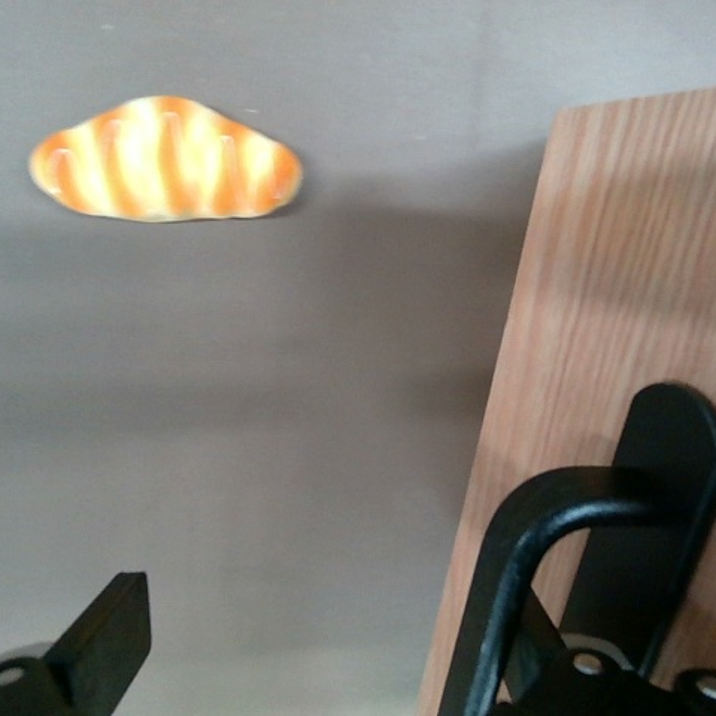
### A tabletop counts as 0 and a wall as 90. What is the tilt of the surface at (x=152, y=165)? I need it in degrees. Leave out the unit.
2

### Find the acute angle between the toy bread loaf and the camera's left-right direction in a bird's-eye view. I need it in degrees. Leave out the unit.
1

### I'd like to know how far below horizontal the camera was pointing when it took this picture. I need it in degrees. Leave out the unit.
69

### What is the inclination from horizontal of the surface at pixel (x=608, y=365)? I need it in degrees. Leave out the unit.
85

